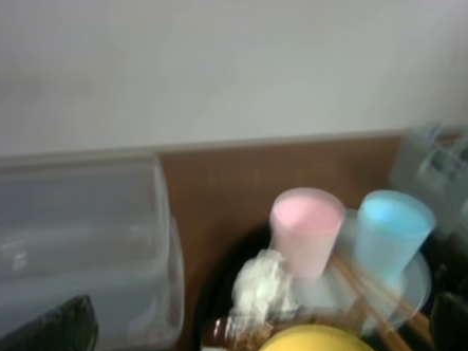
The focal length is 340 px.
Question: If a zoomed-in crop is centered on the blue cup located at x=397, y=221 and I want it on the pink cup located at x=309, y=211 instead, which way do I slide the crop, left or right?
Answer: left

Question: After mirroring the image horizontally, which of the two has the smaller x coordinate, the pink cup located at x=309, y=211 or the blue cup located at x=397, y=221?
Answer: the blue cup

